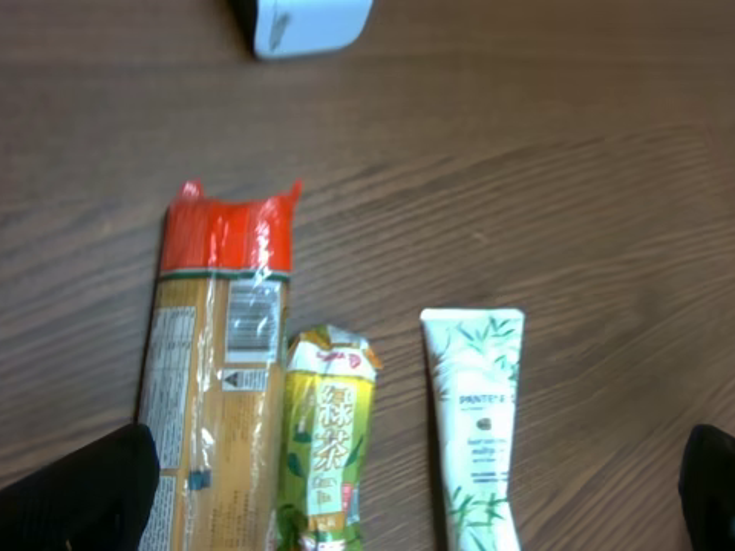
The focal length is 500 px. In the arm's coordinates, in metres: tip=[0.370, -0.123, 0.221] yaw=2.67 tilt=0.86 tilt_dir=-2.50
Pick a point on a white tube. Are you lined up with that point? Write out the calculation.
White tube: pixel (472, 335)
Spot straight below the gripper: (245, 433)
Gap right in the picture: about 0.157 m
Gap up in the picture: about 0.067 m
Picture right, in the arm's axes = (cos(yaw), sin(yaw)) = (cos(2.67), sin(2.67)) = (-0.891, 0.454)
Picture up, in the arm's axes = (-sin(yaw), cos(yaw)) = (-0.454, -0.891)
Move = gap right * picture right + gap up * picture up = 0.157 * (-0.891, 0.454) + 0.067 * (-0.454, -0.891) = (-0.170, 0.012) m
Goal = tip + move = (0.370, -0.123) + (-0.170, 0.012) = (0.200, -0.111) m
Distance to move = sqrt((-0.170)^2 + 0.012^2) = 0.170 m
Lined up (within 0.02 m)? 0.170 >= 0.02, so no
